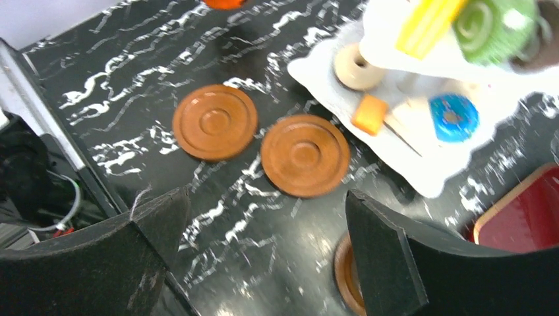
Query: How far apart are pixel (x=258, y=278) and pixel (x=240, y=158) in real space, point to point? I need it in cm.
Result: 14 centimetres
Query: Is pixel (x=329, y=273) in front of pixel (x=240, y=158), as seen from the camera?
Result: yes
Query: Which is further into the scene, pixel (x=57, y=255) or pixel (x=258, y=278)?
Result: pixel (x=258, y=278)
